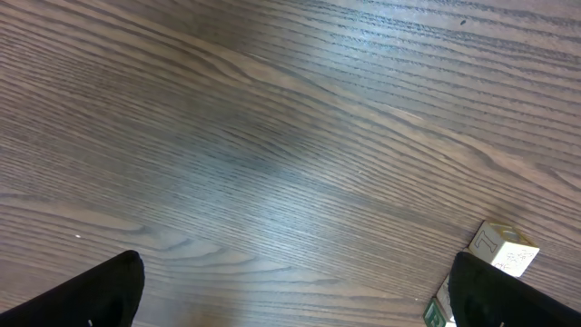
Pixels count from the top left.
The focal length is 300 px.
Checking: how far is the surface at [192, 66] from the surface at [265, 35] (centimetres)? 5.4 cm
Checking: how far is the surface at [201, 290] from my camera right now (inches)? 11.1 in
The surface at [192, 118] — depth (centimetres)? 21.4 cm
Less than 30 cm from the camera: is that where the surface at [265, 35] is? yes
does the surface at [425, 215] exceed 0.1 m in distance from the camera yes
